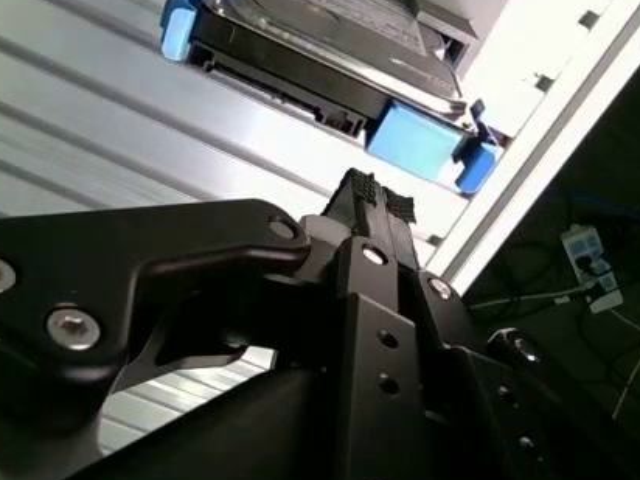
point (x=584, y=168) rearward offset from point (x=80, y=218) - 113.8cm
depth to point (x=440, y=201) - 39.6cm
lens-to-point (x=556, y=376) distance - 11.4cm
spatial distance point (x=438, y=137) to point (x=205, y=156) - 21.5cm
point (x=205, y=156) depth (from camera) - 38.7cm
straight-line distance point (x=631, y=462) to point (x=80, y=218) - 9.4cm
point (x=438, y=137)-point (x=631, y=462) closer to camera - Point (x=631, y=462)
